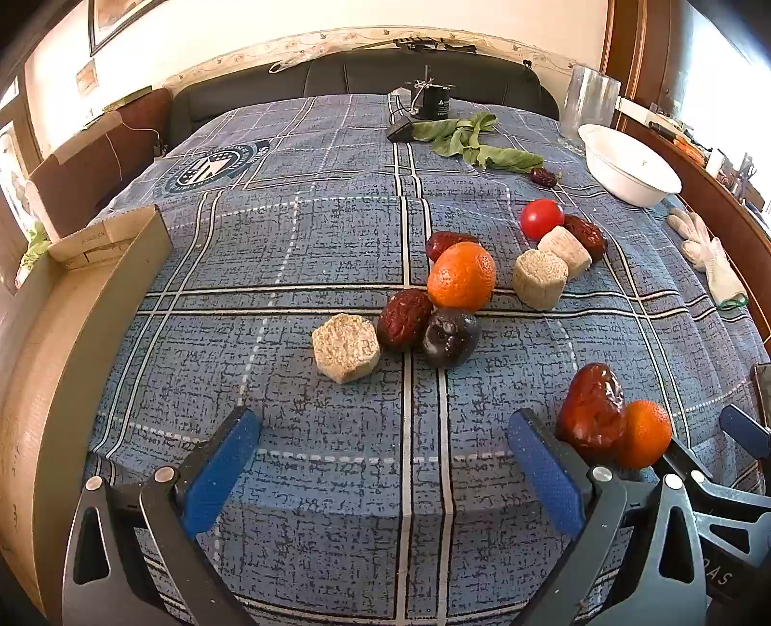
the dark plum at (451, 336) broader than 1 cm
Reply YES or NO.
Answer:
YES
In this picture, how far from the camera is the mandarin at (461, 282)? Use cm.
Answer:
Around 12.3 cm.
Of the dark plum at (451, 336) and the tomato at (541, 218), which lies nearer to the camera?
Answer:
the dark plum
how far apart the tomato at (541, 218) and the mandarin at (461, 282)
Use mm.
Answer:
That's roughly 98 mm.
